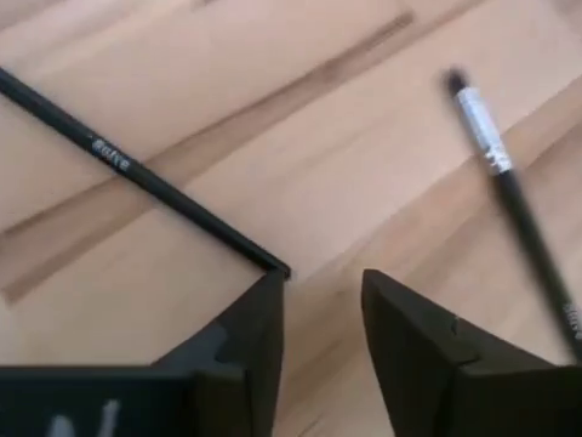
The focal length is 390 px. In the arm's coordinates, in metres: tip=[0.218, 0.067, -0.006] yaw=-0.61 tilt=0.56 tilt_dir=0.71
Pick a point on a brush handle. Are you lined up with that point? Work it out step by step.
Brush handle: at (123, 170)
Where the gripper would land: (318, 291)
Offset right in the image ≈ -0.058 m
Offset up in the image ≈ 0.034 m
Image right, in the arm's axes = (cos(yaw), sin(yaw)) = (cos(-0.61), sin(-0.61)) = (0.820, -0.573)
Image up, in the arm's axes = (-sin(yaw), cos(yaw)) = (0.573, 0.820)
Move = offset right * image right + offset up * image up = -0.058 * (0.820, -0.573) + 0.034 * (0.573, 0.820) = (-0.028, 0.061) m
Goal = tip + move = (0.218, 0.067) + (-0.028, 0.061) = (0.190, 0.128) m
Length of the move = sqrt((-0.028)^2 + 0.061^2) = 0.067 m
Lined up (within 0.02 m)? 0.067 >= 0.02, so no
